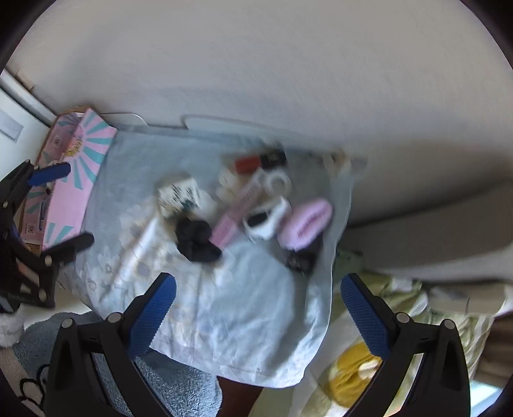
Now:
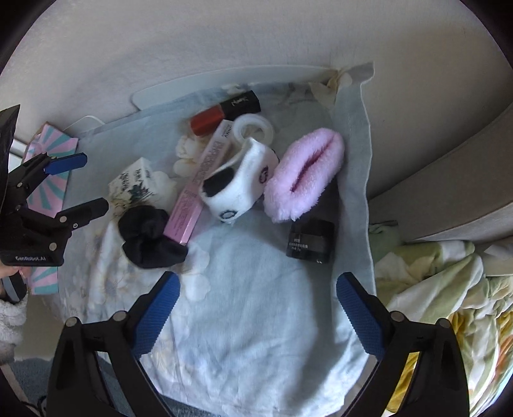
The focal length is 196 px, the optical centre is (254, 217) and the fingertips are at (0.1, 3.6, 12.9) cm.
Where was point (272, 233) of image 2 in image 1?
[278, 251]
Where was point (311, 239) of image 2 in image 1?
[301, 260]
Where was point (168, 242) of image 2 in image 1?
[211, 246]
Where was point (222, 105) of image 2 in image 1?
[261, 158]
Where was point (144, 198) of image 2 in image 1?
[194, 211]
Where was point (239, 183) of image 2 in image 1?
[270, 224]
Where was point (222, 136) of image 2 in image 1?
[258, 182]
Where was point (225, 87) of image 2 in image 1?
[263, 139]
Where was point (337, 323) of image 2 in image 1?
[307, 312]
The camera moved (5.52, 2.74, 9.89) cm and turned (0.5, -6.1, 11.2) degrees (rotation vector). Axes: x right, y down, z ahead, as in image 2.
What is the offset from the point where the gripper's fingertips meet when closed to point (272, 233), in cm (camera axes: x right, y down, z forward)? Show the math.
Same point in image 1: (278, 251)
Lens distortion: small
Without the rotation = (278, 251) rotated by (-0.5, 6.1, -11.2) degrees = (306, 246)
Parallax in x = 306 − 272 = 34 px
Pixels from centre = 306 − 254 = 52 px
Depth = (focal length × move right − pixels from centre × move ahead) ÷ parallax = (196 × 5.52 − 52 × 9.89) ÷ 34 = (1081.92 − 514.28) ÷ 34 = 567.64 ÷ 34 = 16.7 cm
Right of the camera = (x − centre x) × depth ÷ focal length = (272 − 254) × 16.7 ÷ 196 = 1.5 cm
Down from the camera = (y − centre y) × depth ÷ focal length = (233 − 217) × 16.7 ÷ 196 = 1.4 cm
Offset = (right, down, depth) − fingertips = (1.5, 1.4, 16.7) − (0.1, 3.6, 12.9) = (1.4, -2.2, 3.8) cm
Would the fingertips close on that exact spot? no
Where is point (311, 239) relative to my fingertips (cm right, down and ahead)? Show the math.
Same point in image 1: (301, 260)
Lens distortion: small
Without the rotation = (301, 260) rotated by (-0.5, 6.1, -11.2) degrees = (332, 251)
Parallax in x = 332 − 311 = 21 px
Pixels from centre = 332 − 254 = 78 px
Depth = (focal length × move right − pixels from centre × move ahead) ÷ parallax = (196 × 5.52 − 78 × 9.89) ÷ 21 = (1081.92 − 771.42) ÷ 21 = 310.5 ÷ 21 = 14.8 cm
Right of the camera ≈ 4.4 cm
Down from the camera ≈ 1.8 cm
Offset = (right, down, depth) − fingertips = (4.4, 1.8, 14.8) − (0.1, 3.6, 12.9) = (4.3, -1.8, 1.9) cm
Would the fingertips close on that exact spot? no
